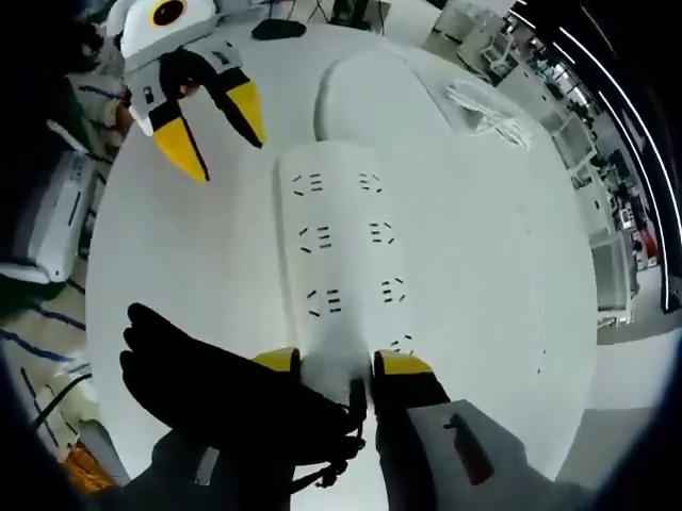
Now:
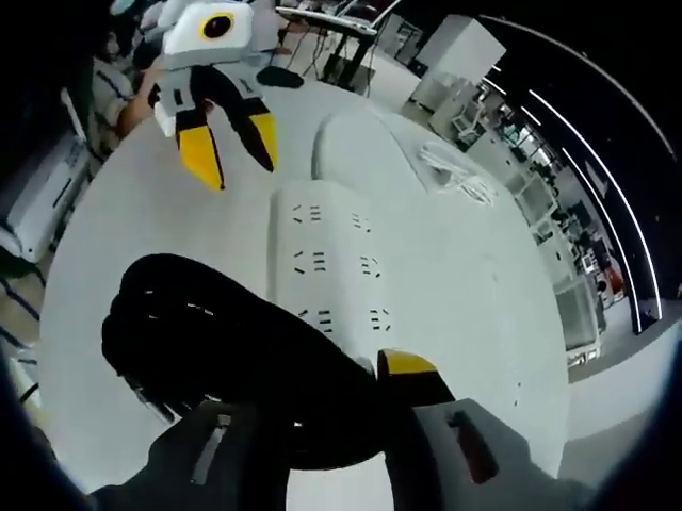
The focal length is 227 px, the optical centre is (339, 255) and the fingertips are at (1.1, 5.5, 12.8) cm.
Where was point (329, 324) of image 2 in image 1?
[338, 302]
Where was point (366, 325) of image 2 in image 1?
[376, 299]
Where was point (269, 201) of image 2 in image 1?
[271, 176]
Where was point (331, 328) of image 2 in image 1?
[340, 307]
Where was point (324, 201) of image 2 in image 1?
[326, 167]
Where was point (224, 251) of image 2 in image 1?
[232, 240]
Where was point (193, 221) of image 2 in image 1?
[198, 215]
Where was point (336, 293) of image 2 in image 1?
[343, 270]
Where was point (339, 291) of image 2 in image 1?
[346, 267]
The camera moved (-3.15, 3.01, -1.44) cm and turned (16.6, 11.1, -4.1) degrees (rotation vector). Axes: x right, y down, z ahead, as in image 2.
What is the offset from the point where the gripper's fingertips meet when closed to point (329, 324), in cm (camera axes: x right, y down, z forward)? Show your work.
Same point in image 1: (338, 302)
Lens distortion: small
With the camera's turn undone = (338, 302) rotated by (-16.6, -11.1, 4.1) degrees = (284, 377)
Disparity in y = 377 − 324 = 53 px
Pixels from centre = 377 − 255 = 122 px
Depth = (focal length × move down − pixels from centre × move ahead) / disparity = (227 × 3.01 − 122 × (-1.44)) / 53 = (683.27 − (-175.68)) / 53 = 858.95 / 53 = 16.2 cm
Right of the camera ≈ -0.7 cm
Down from the camera ≈ 5.1 cm
From the fingertips = (right, down, depth) − fingertips = (-0.7, 5.1, 16.2) − (1.1, 5.5, 12.8) = (-1.8, -0.4, 3.4) cm
Would the fingertips close on that exact spot? no
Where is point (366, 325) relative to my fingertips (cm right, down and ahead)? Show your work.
Same point in image 1: (376, 299)
Lens distortion: small
With the camera's turn undone = (376, 299) rotated by (-16.6, -11.1, 4.1) degrees = (327, 374)
Disparity in y = 374 − 325 = 49 px
Pixels from centre = 374 − 255 = 119 px
Depth = (focal length × move down − pixels from centre × move ahead) / disparity = (227 × 3.01 − 119 × (-1.44)) / 49 = (683.27 − (-171.36)) / 49 = 854.63 / 49 = 17.4 cm
Right of the camera ≈ 2.2 cm
Down from the camera ≈ 5.6 cm
From the fingertips = (right, down, depth) − fingertips = (2.2, 5.6, 17.4) − (1.1, 5.5, 12.8) = (1.1, 0.1, 4.6) cm
Would the fingertips close on that exact spot? no
